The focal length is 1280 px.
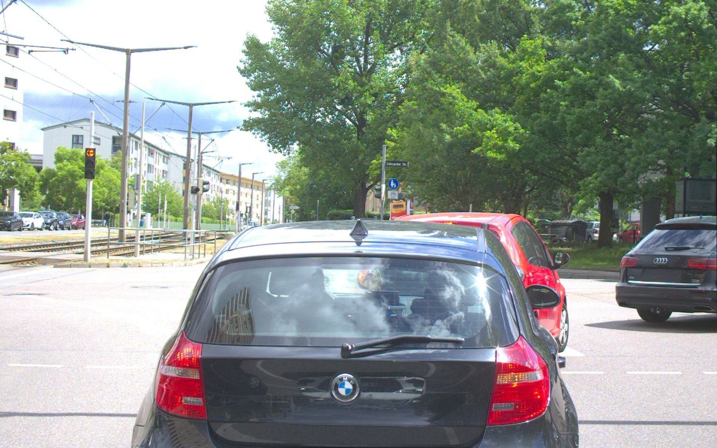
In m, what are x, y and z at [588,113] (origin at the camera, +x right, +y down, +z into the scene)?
(7.59, -3.45, 41.82)

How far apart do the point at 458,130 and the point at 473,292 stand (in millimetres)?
42349

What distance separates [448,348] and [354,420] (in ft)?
1.42

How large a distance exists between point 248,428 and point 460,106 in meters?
47.1

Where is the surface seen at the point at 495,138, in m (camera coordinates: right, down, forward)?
(4.83, -2.78, 44.38)

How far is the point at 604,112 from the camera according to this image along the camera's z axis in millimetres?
38559

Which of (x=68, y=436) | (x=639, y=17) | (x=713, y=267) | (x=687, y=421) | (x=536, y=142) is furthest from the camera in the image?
(x=536, y=142)

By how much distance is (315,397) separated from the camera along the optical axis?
171 inches

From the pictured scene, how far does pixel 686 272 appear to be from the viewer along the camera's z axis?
15.9 metres

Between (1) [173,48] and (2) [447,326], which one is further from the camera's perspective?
(1) [173,48]

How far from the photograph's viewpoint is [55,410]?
30.6 ft

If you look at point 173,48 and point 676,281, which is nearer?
point 676,281

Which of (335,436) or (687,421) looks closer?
(335,436)

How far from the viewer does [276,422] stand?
4392mm

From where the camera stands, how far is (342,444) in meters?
4.25

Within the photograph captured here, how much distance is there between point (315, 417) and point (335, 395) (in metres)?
0.10

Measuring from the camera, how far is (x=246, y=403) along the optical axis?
4.41m

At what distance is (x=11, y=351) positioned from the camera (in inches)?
504

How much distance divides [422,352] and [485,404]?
0.28 m

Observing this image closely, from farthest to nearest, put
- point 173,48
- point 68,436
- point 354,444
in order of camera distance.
point 173,48 > point 68,436 > point 354,444

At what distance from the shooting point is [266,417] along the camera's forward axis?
4375 millimetres

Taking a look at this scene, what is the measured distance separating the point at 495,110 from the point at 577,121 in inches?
142

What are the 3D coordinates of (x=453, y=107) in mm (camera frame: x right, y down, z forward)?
(4179, -4787, 55007)
